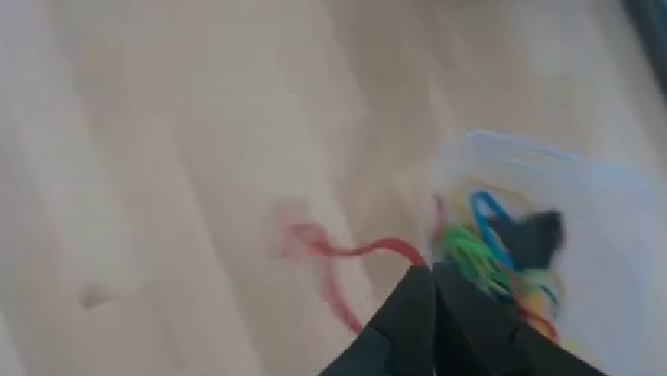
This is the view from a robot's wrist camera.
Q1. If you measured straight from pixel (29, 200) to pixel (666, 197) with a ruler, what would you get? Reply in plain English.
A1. The distance of pixel (29, 200) from pixel (666, 197) is about 48 centimetres.

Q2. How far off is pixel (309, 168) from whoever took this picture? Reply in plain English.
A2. Pixel (309, 168) sits 35 centimetres from the camera.

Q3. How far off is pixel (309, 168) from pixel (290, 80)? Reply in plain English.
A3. The distance from pixel (290, 80) to pixel (309, 168) is 7 centimetres.

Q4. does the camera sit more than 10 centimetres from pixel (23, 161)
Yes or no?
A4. Yes.

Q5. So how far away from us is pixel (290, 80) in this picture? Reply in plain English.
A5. From where the picture was taken, pixel (290, 80) is about 36 centimetres away.

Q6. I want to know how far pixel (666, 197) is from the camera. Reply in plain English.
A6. Pixel (666, 197) has a depth from the camera of 36 centimetres.

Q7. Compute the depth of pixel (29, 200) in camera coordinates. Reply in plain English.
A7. From the viewpoint of this photo, pixel (29, 200) is 33 centimetres away.

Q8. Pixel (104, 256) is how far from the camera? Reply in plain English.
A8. In camera coordinates, pixel (104, 256) has a depth of 33 centimetres.

